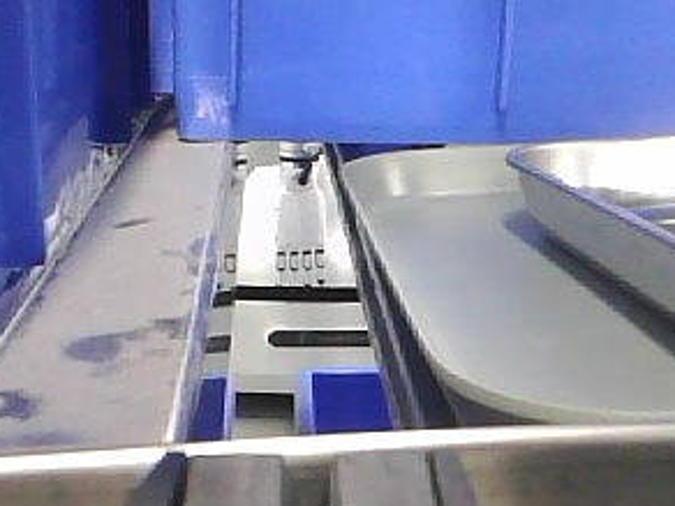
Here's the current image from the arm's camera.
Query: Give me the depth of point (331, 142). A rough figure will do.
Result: around 46 centimetres
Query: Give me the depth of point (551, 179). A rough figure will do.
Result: around 35 centimetres
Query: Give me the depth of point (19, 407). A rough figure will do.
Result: around 21 centimetres
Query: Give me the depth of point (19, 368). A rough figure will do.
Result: around 24 centimetres
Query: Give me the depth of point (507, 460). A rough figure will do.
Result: around 19 centimetres
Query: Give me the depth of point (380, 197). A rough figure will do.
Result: around 44 centimetres
